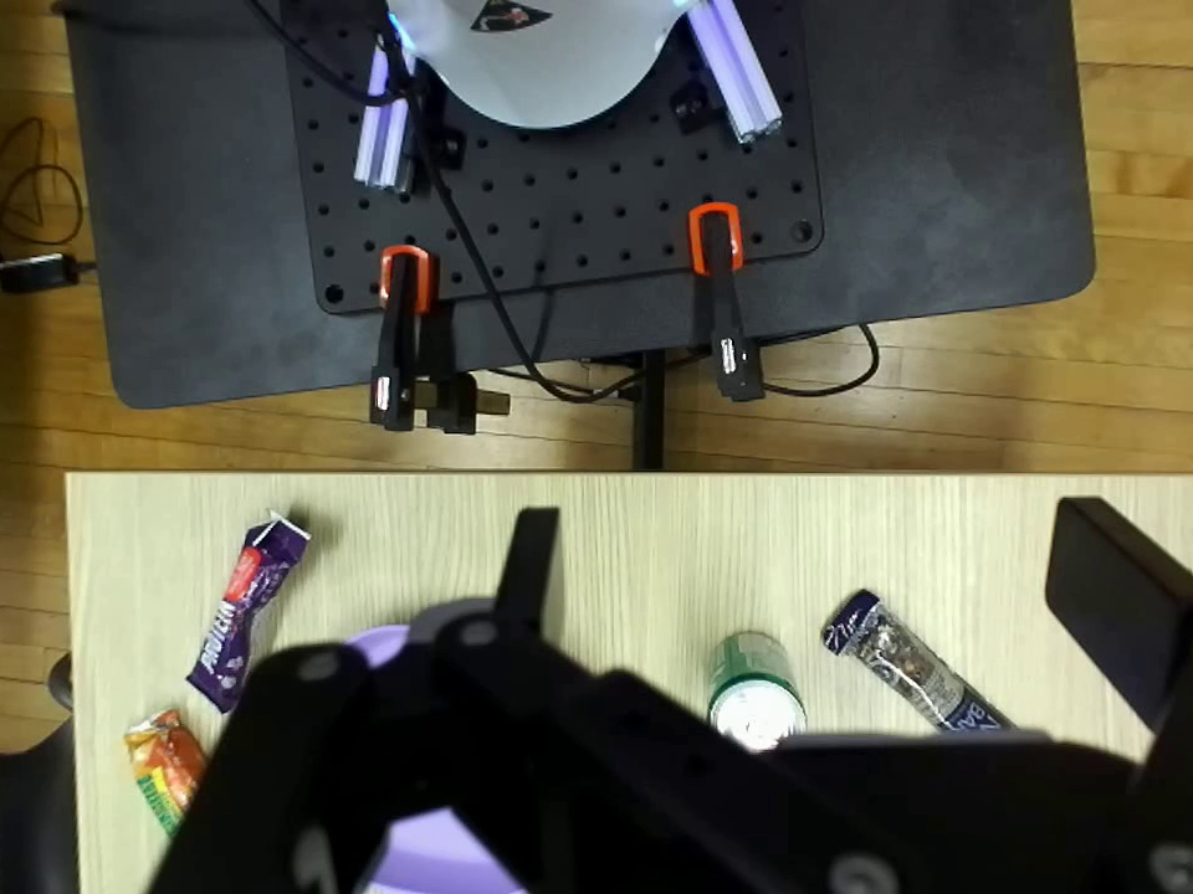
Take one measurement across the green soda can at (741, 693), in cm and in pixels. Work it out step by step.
True span ~ 5.3 cm
Endpoints: (707, 705), (793, 676)
Apparent span = sqrt((793 - 707)**2 + (705 - 676)**2) = 91 px
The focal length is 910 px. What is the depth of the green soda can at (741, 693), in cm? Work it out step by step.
Distance = focal length * true span / apparent span = 910 * 5.3 / 91 = 53.0 cm
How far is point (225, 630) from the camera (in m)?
0.61
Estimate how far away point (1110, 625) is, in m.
0.14
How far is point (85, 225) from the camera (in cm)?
142.1
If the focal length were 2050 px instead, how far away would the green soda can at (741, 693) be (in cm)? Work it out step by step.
Distance = focal length * true span / apparent span = 2050 * 5.3 / 91 = 119.4 cm
